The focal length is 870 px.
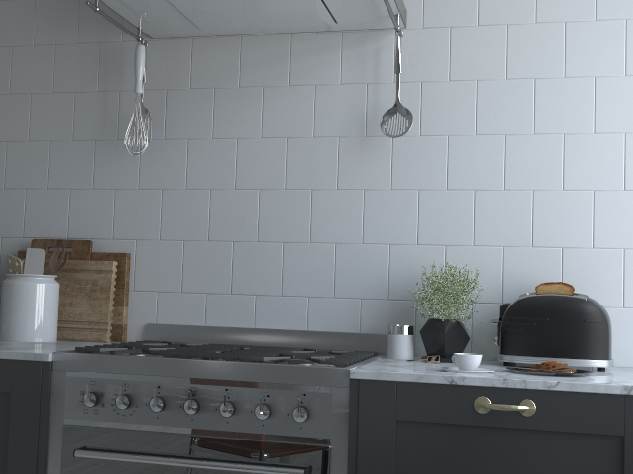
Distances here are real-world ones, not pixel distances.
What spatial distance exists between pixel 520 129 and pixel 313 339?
2.89 feet

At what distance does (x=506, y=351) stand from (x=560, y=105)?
0.75 m

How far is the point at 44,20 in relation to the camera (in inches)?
118

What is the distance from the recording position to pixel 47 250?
288cm

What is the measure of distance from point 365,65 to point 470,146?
42 cm

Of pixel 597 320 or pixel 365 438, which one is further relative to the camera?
pixel 597 320

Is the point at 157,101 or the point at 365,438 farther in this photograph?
the point at 157,101

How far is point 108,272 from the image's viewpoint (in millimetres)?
2788

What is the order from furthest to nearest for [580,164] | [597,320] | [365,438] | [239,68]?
[239,68], [580,164], [597,320], [365,438]

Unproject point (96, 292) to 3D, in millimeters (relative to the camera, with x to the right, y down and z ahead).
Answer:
(-707, 177, 2779)

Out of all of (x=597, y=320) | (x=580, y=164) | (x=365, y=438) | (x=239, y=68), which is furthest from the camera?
(x=239, y=68)

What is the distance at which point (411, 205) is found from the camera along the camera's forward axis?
2.66 metres

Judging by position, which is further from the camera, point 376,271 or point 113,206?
point 113,206

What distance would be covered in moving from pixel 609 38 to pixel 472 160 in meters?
0.52

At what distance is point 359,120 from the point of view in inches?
107

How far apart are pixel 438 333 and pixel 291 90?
91 cm

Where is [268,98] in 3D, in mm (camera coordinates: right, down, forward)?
(-153, -444, 2787)

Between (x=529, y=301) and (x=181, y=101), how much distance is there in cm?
128

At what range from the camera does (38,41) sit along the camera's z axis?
2985 mm

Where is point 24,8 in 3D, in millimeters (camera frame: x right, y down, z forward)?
(-1017, -796, 3007)

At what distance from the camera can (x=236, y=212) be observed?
9.13 feet

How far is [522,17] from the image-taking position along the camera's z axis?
2.63 meters

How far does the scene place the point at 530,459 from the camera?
1.95 m
